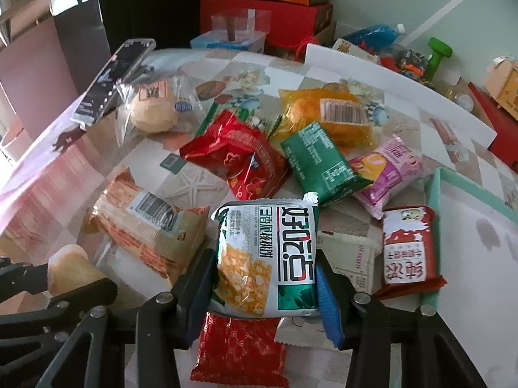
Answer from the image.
Not the length, the width: how wide is the green-and-white cracker packet at [268, 252]?
A) 4.7 cm
B) 2.4 cm
C) 1.2 cm
D) 9.2 cm
-> A
how far between the green-and-white cracker packet at [268, 252] and the flat red packet at [241, 353]
A) 63.5 cm
B) 30.6 cm
C) 14.8 cm
D) 7.1 cm
-> D
